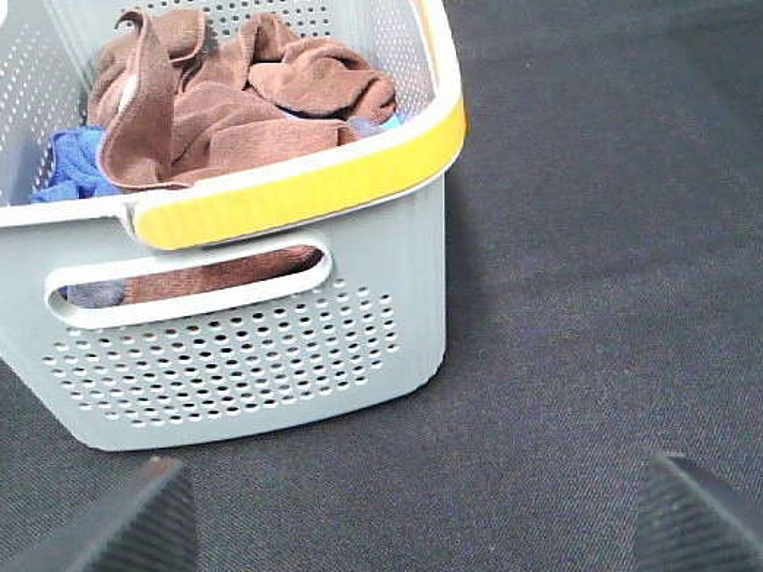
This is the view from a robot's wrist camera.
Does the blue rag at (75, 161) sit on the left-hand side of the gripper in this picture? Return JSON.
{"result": true}
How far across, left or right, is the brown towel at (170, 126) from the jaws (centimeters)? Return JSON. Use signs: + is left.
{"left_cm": 13.5}
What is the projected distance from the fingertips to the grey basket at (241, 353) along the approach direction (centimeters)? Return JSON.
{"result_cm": 23.2}
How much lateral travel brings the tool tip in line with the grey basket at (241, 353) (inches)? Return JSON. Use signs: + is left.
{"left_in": 3.3}
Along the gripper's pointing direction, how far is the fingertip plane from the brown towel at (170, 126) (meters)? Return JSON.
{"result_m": 0.328}
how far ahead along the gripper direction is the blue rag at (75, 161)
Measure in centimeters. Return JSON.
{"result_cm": 39.0}
